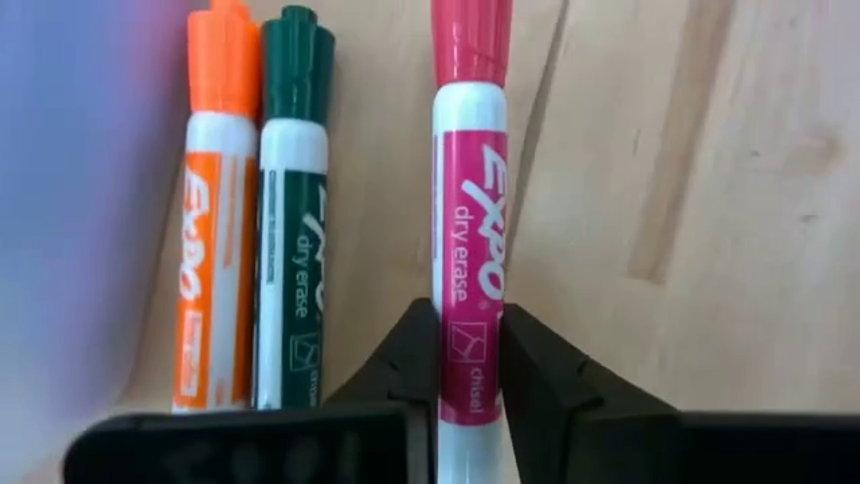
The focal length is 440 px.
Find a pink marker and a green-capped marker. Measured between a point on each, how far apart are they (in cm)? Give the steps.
Pink marker: pixel (458, 227), depth ≈ 9.2 cm
Green-capped marker: pixel (297, 41), depth ≈ 10.5 cm
Difference across the image ≈ 6.0 cm
Depth difference = 10.5 - 9.2 = 1.3 cm
Straight-line distance = √(difference across the image² + depth difference²) = √(6.0² + 1.3²) = 6.1 cm
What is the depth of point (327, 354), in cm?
12.6
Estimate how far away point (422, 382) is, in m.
0.07
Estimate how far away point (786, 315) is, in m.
0.12
